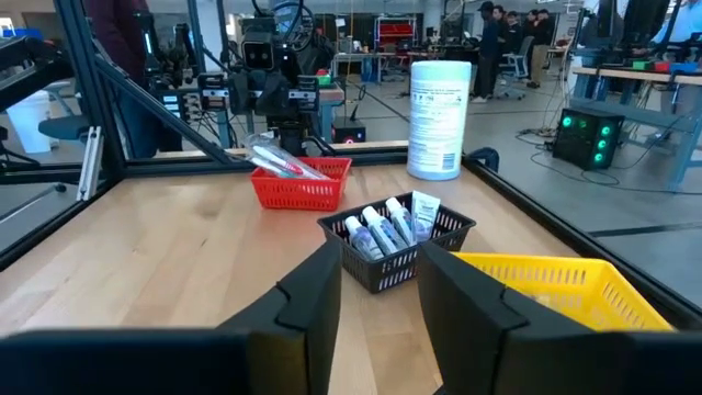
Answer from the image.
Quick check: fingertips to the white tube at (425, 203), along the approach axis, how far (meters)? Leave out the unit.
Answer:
0.321
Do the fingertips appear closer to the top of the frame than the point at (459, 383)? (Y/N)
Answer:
Y
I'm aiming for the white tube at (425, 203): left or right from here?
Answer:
right
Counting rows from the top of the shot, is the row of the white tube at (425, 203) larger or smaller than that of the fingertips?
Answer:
smaller
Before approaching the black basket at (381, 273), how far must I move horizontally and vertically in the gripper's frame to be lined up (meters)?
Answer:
right: 0.021, down: 0.146
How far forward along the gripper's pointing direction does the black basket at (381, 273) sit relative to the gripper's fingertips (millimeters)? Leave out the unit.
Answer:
216
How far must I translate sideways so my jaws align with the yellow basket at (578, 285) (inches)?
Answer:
right: 8.1
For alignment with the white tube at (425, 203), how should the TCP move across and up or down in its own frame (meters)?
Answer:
right: 0.084, down: 0.111
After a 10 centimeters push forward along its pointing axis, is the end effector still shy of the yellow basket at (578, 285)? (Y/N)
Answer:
Y
